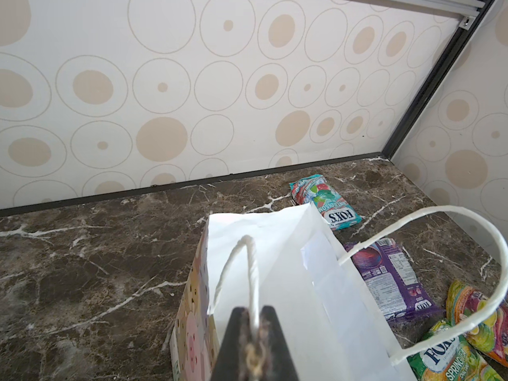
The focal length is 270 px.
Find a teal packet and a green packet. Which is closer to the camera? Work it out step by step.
Teal packet: pixel (310, 190), depth ≈ 63.8 cm
Green packet: pixel (450, 367), depth ≈ 42.1 cm
Depths: 42.1 < 63.8
Closer to the camera: green packet
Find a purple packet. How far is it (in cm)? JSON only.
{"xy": [404, 302], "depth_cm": 49.8}
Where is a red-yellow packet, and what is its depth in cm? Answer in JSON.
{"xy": [503, 337], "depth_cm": 47.6}
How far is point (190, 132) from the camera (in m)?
0.587
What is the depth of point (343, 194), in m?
0.716
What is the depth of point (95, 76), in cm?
43.9
